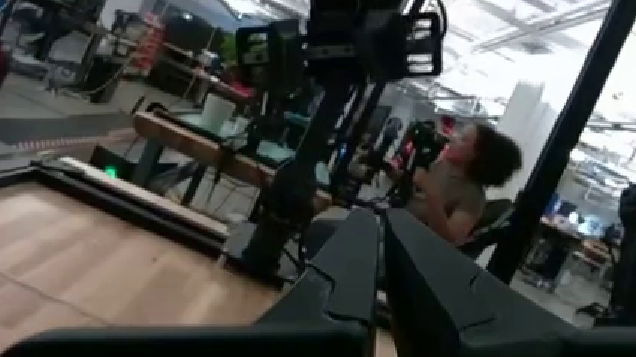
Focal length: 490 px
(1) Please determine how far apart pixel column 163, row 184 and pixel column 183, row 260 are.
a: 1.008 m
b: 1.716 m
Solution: b
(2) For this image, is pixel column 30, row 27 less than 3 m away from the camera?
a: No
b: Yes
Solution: a
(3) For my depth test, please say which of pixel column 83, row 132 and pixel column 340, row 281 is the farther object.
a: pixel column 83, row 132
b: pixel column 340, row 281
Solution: a
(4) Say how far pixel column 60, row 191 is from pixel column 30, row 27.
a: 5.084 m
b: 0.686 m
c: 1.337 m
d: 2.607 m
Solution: a
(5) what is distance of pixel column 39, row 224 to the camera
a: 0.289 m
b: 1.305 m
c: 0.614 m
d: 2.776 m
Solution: c
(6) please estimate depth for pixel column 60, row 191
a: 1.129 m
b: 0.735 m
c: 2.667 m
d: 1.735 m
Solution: b
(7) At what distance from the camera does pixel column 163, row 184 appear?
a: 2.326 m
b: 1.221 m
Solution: a
